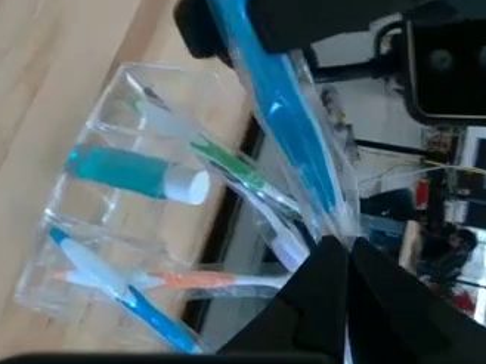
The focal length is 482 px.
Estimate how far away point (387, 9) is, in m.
0.097
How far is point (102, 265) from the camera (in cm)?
30.9
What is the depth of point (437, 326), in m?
0.065
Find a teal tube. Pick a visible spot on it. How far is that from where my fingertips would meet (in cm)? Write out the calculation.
Where the fingertips would meet: pixel (344, 255), depth ≈ 10.9 cm
Teal tube: pixel (129, 172), depth ≈ 31.1 cm
Ahead = object depth - fingertip depth = 31.1 - 10.9 = 20.2 cm
Right of the fingertips ≈ -12.0 cm
Down from the fingertips ≈ -1.9 cm
Total distance = √(ahead² + right² + down²) = √(20.2² + (-12.0)² + (-1.9)²) = 23.6 cm
